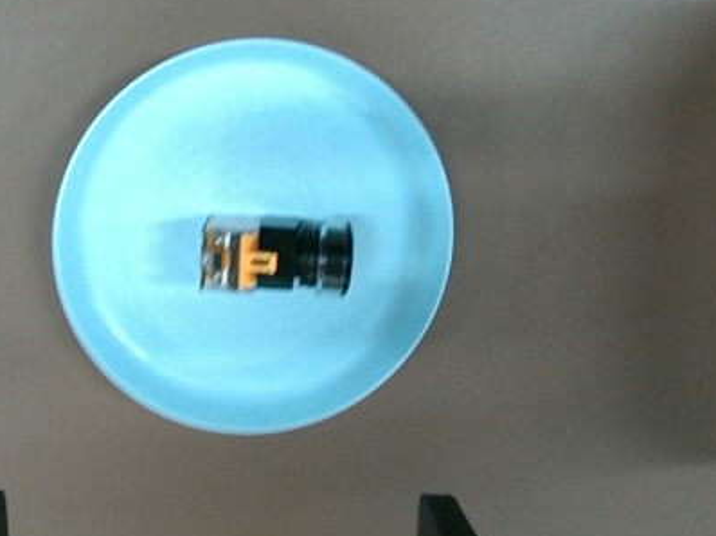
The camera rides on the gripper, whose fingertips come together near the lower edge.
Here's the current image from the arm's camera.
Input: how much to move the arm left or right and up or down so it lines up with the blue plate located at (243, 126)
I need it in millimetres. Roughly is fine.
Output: Right 4 mm / up 113 mm
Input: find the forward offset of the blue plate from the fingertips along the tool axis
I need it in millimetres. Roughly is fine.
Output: Approx. 170 mm
